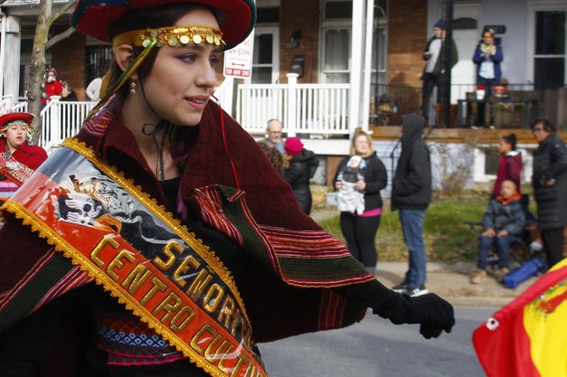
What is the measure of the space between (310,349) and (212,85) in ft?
17.4

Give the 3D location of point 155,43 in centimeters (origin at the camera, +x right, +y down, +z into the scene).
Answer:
(-36, -41, 257)

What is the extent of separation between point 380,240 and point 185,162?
10810 millimetres

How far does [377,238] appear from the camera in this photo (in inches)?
530

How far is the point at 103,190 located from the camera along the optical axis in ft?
8.36

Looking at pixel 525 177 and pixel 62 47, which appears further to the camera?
pixel 62 47

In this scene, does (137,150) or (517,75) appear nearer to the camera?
(137,150)

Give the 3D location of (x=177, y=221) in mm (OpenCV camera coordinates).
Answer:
(-302, 93, 2621)

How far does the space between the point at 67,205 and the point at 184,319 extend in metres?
0.45

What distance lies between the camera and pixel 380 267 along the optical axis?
12.2 meters

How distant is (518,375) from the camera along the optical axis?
353 centimetres

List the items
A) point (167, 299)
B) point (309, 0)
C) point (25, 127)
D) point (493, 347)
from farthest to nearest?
point (309, 0)
point (25, 127)
point (493, 347)
point (167, 299)

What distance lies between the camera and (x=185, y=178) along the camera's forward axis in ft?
8.65

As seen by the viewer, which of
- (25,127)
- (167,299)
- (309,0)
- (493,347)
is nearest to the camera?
(167,299)

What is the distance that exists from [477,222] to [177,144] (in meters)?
10.1

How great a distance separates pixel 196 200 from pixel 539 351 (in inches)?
66.8

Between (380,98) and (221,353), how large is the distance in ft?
53.8

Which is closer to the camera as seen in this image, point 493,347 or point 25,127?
point 493,347

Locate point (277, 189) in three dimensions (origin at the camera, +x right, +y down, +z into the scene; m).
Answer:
(-0.02, 0.00, 2.78)

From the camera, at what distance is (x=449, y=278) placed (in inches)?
447

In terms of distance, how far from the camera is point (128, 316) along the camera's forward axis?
2556 mm

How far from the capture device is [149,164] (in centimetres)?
268

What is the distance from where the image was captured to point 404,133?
10.1m
